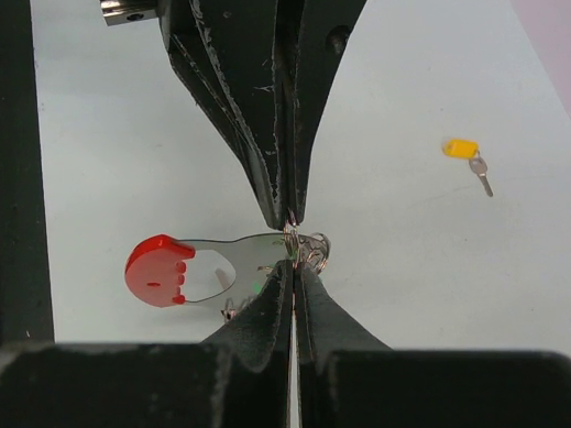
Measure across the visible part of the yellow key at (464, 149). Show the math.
Real size ≈ 4.5 cm
Edge pixels: (443, 149), (478, 149)
Apparent size = 478 - 443 = 35 px
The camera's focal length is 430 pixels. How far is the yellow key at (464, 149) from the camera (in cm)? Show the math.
Depth = focal length × real size / apparent size = 430 × 4.5 / 35 = 55.3 cm
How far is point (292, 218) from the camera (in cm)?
16.5
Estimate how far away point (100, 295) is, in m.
0.33
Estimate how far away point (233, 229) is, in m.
0.39
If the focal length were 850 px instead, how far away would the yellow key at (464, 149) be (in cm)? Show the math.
Depth = focal length × real size / apparent size = 850 × 4.5 / 35 = 109.3 cm
